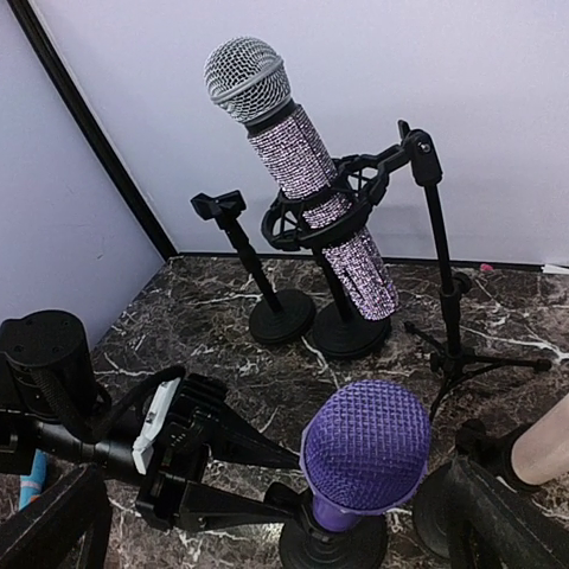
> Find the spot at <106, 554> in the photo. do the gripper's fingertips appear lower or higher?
higher
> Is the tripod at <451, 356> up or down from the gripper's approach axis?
down
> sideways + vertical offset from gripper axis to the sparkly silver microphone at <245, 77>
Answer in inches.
0.7 inches to the left; 4.1 inches up
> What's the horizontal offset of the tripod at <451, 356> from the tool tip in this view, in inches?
7.2 inches to the right
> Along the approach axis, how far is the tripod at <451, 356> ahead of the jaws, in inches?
10.4 inches
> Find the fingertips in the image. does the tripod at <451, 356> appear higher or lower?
higher
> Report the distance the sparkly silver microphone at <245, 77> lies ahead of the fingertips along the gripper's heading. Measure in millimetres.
176 millimetres
